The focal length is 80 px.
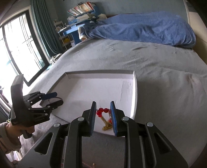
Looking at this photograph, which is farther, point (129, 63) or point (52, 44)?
point (52, 44)

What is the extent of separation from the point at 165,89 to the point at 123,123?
0.703 feet

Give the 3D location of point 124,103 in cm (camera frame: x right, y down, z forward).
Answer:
(5.6, 4.8, 19.6)

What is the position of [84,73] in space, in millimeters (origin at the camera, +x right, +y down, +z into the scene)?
(-68, -45, 301)

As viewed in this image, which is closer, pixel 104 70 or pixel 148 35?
pixel 104 70

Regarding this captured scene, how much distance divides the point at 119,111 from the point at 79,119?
4.6cm

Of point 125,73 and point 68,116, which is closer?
point 68,116

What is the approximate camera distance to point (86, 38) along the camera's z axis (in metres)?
0.87

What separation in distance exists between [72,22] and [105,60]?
1757 millimetres

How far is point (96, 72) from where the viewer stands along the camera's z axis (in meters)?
0.28

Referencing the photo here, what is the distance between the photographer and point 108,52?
0.47 metres

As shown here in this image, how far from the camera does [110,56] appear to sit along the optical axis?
1.386 feet

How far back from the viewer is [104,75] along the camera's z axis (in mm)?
276

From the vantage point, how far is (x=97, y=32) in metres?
0.80

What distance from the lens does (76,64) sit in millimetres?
447

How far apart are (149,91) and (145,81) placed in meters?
0.04

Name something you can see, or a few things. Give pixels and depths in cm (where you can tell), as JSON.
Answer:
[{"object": "window", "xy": [19, 45]}, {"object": "blue duvet", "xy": [142, 27], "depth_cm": 56.1}]

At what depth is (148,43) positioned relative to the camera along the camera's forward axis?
537 mm
